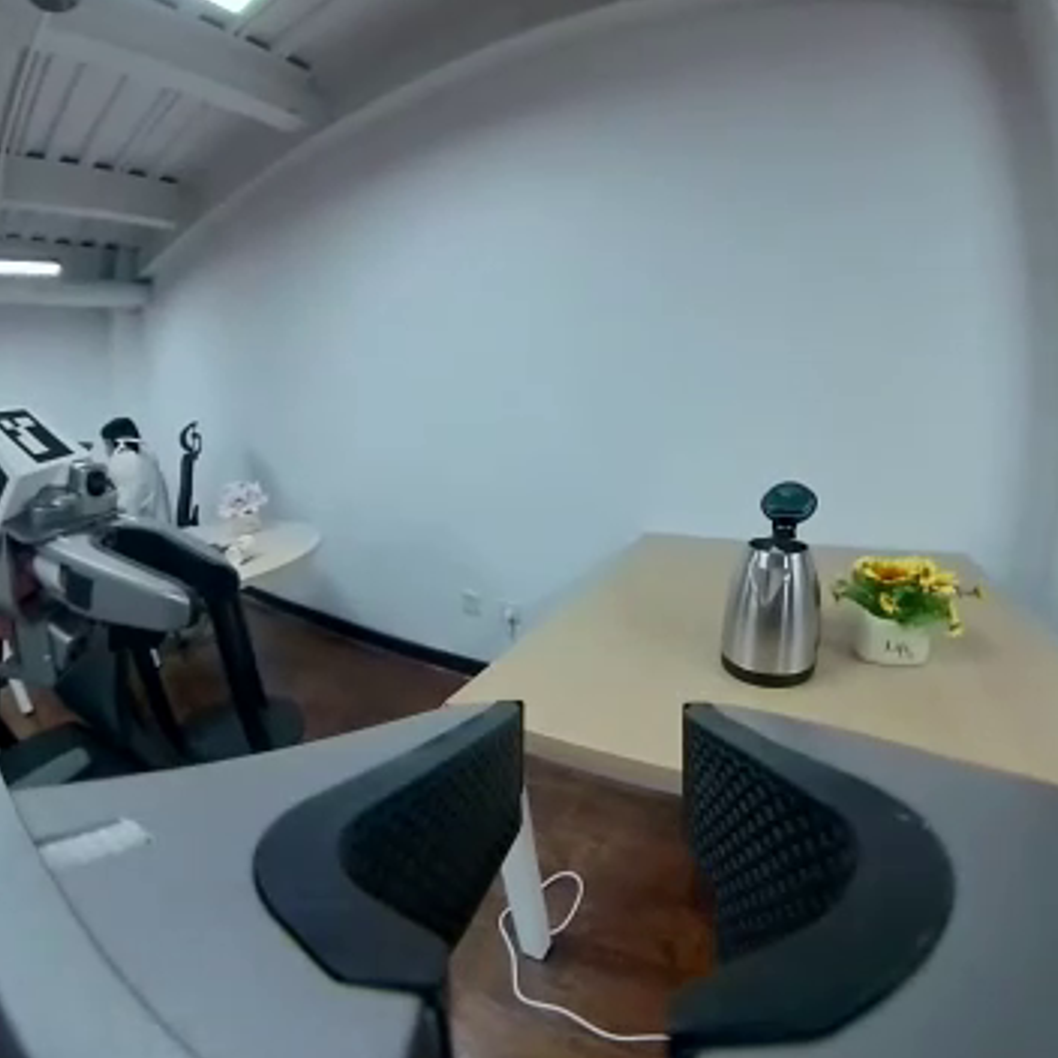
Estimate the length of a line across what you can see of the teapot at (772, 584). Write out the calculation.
Actual size ≈ 12.8 cm
Edge pixels: (731, 584), (819, 584)
Apparent size = 819 − 731 = 88 px
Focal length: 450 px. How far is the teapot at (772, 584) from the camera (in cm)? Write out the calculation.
Depth = focal length × actual size / apparent size = 450 × 12.8 / 88 = 65.5 cm
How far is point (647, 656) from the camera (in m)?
0.73
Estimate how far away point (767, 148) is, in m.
1.15
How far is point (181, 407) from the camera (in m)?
2.77
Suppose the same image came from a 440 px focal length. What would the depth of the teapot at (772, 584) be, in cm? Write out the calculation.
Depth = focal length × actual size / apparent size = 440 × 12.8 / 88 = 64.0 cm
